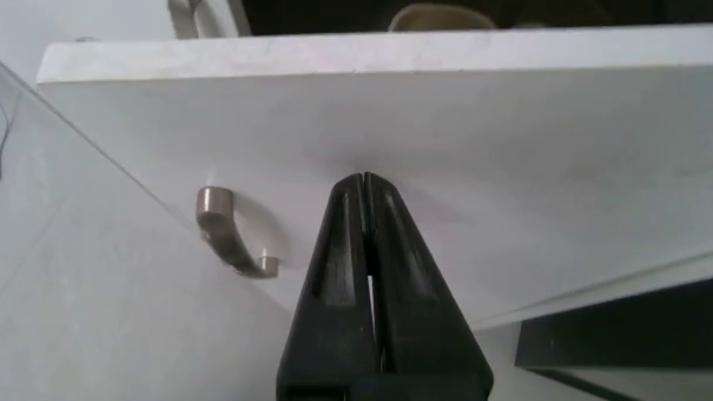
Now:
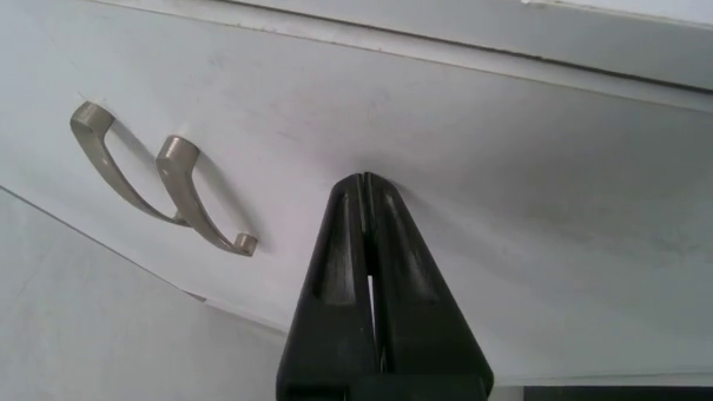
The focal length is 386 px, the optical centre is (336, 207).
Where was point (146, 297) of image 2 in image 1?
[161, 244]
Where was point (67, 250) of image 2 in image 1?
[86, 196]
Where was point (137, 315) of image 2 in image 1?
[152, 260]
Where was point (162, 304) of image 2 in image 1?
[176, 251]
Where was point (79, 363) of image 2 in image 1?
[97, 301]
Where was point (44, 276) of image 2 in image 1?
[63, 219]
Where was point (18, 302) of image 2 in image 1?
[38, 242]
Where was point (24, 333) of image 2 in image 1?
[44, 270]
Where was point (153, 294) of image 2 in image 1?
[168, 241]
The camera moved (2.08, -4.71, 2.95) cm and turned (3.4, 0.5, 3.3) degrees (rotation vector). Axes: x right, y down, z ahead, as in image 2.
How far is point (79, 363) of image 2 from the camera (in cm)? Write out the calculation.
Match in image 1: (97, 301)
Lens distortion: small
Without the rotation = (97, 301) rotated by (-3.4, -0.5, -3.3) degrees = (95, 340)
Disparity in y = 340 − 363 = -23 px
Pixels from centre = 340 − 207 = 133 px
Depth = (focal length × move down − pixels from centre × move ahead) / disparity = (386 × (-4.71) − 133 × 2.95) / (-23) = (-1818.06 − 392.35) / (-23) = -2210.41 / (-23) = 96.1 cm
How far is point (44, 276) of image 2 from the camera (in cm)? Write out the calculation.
Match in image 1: (63, 219)
Lens distortion: small
Without the rotation = (63, 219) rotated by (-3.4, -0.5, -3.3) degrees = (58, 258)
Disparity in y = 258 − 276 = -18 px
Pixels from centre = 258 − 207 = 51 px
Depth = (focal length × move down − pixels from centre × move ahead) / disparity = (386 × (-4.71) − 51 × 2.95) / (-18) = (-1818.06 − 150.45) / (-18) = -1968.51 / (-18) = 109.4 cm
